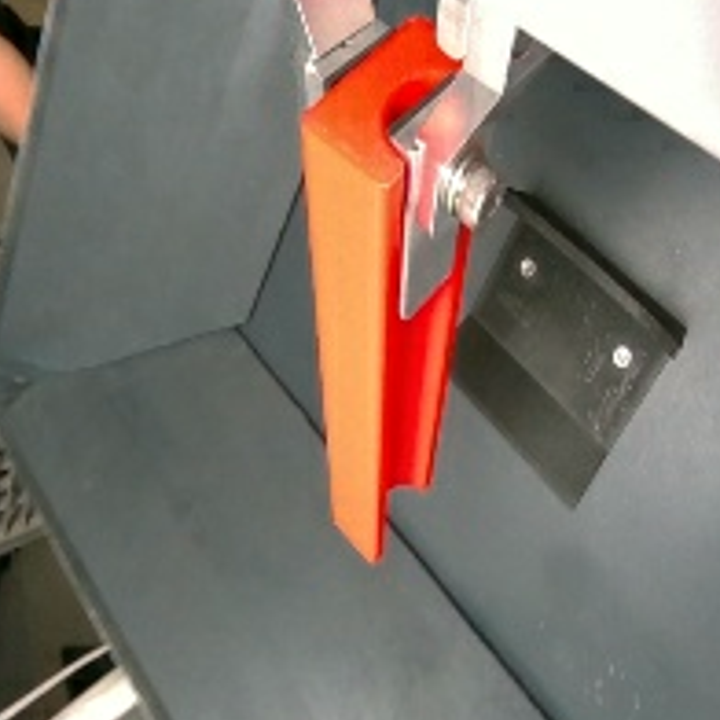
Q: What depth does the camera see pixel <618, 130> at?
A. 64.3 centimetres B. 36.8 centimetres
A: B
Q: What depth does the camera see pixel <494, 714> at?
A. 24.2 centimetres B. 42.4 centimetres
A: B
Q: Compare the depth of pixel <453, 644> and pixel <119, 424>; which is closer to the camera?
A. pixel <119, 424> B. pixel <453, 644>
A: B
